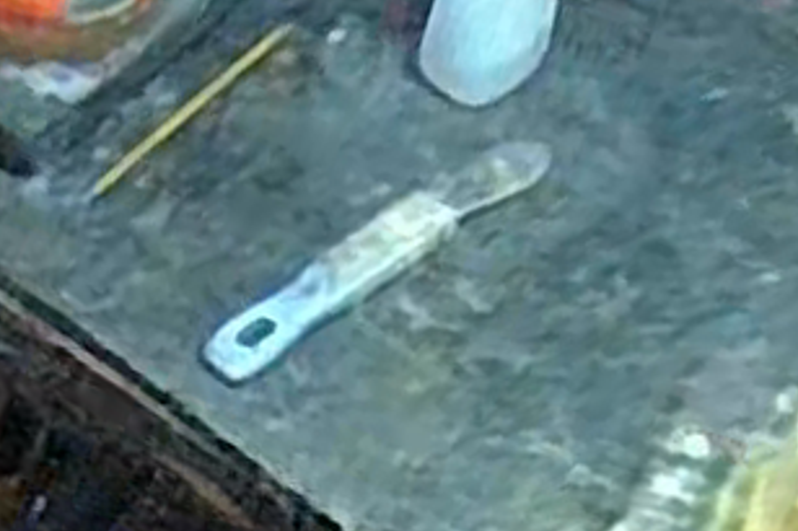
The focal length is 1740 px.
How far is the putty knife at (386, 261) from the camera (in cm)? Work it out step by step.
Opposite edges: (210, 370), (537, 143)
Physical size parallel to the image plane ~ 11.7 cm
Apparent size = sqrt((537 - 210)**2 + (370 - 143)**2) = 398 px
Distance = focal length * physical size / apparent size = 1740 * 11.7 / 398 = 51.2 cm
